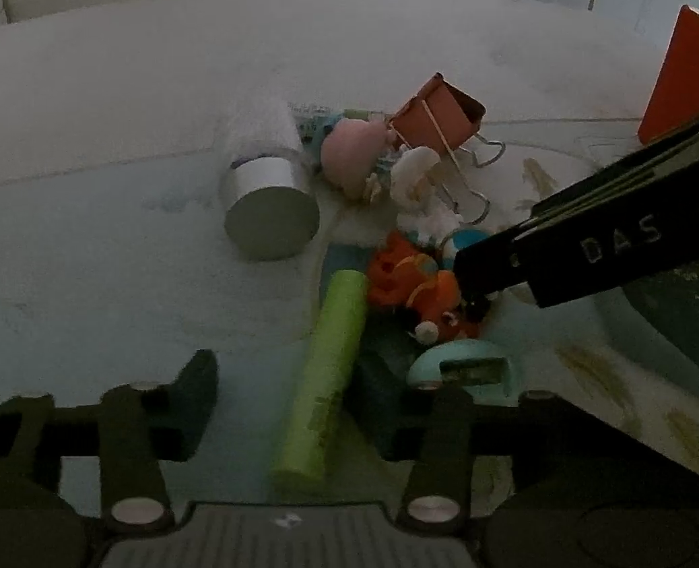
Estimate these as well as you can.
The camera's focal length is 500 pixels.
1. distance camera the spot at pixel column 605, row 58
[A] 42.4 centimeters [B] 24.0 centimeters [C] 13.6 centimeters
A
2. Kindly provide the distance between the spot at pixel column 397, row 329 and the spot at pixel column 605, row 58.
[A] 8.2 centimeters [B] 24.3 centimeters [C] 14.1 centimeters [D] 41.8 centimeters
D
3. Work out how far the spot at pixel column 333, row 466 is from the spot at pixel column 353, row 49.
[A] 63.4 centimeters [B] 7.2 centimeters [C] 14.8 centimeters [D] 30.6 centimeters
D
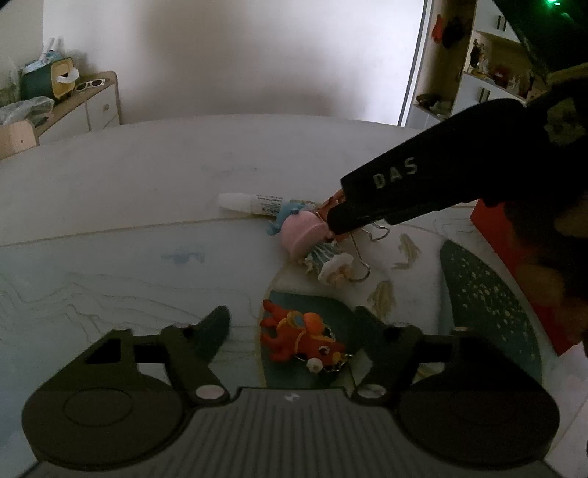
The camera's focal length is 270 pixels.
4. distance camera the spot at pixel column 430, row 105
[A] 228.0 centimeters [B] 112.3 centimeters
A
5. Kindly provide the distance between the spot at pixel column 430, row 105 and the spot at pixel column 182, row 127.
[A] 123.3 centimeters [B] 413.6 centimeters [C] 276.2 centimeters [D] 184.5 centimeters
C
6. Work out how far the spot at pixel column 262, row 143 is from the spot at pixel column 225, row 45.
[A] 39.5 centimeters [B] 77.0 centimeters
B
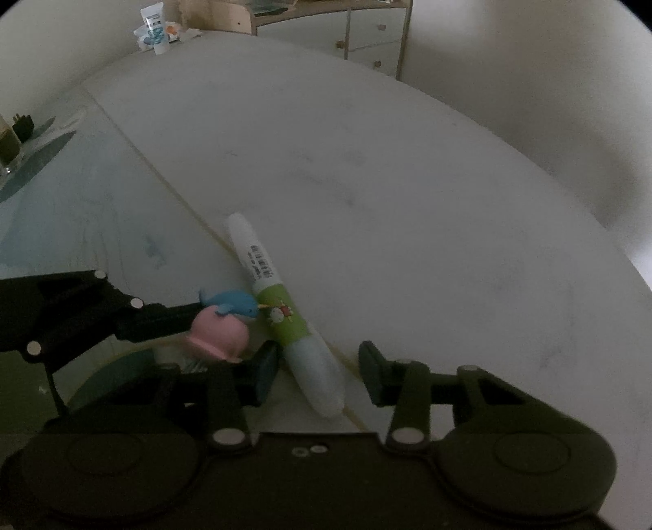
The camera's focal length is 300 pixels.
7. distance camera the spot at pixel column 228, row 25
[A] 44.5 centimeters [B] 23.4 centimeters [C] 84.6 centimeters
A
8. Kindly provide the distance between the spot at pixel column 98, row 140 and the spot at pixel column 154, row 186.
[A] 34.5 centimeters [B] 16.9 centimeters [C] 8.3 centimeters [D] 70.2 centimeters
B
9. Work out how far the spot at pixel column 202, row 33 is from the spot at pixel column 228, row 25.
[A] 6.6 centimeters [B] 51.2 centimeters [C] 25.9 centimeters [D] 13.1 centimeters
A
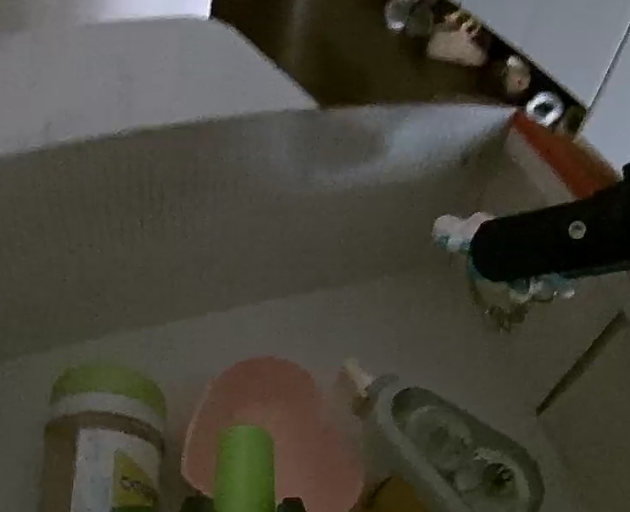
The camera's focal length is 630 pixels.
10. distance camera the spot at pixel column 354, row 204
[A] 98.0 centimeters [B] 64.4 centimeters [C] 27.8 centimeters [D] 42.3 centimeters
C
11. Kindly provide the distance between the spot at pixel column 445, row 340 and the spot at pixel column 534, row 102.
[A] 185.1 centimeters [B] 94.6 centimeters
A
12. Work out how far the spot at pixel column 56, row 466 is from the spot at pixel column 9, row 159.
[A] 5.6 centimeters [B] 10.2 centimeters
B
